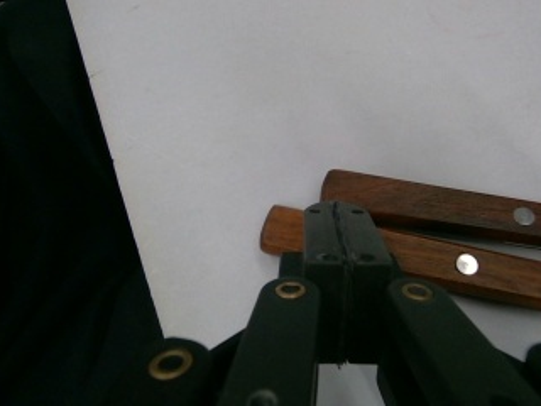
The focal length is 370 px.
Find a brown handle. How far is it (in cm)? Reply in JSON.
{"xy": [406, 205], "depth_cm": 11.3}
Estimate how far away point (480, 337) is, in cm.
5.6
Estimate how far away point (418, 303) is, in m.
0.065
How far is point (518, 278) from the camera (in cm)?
10.2
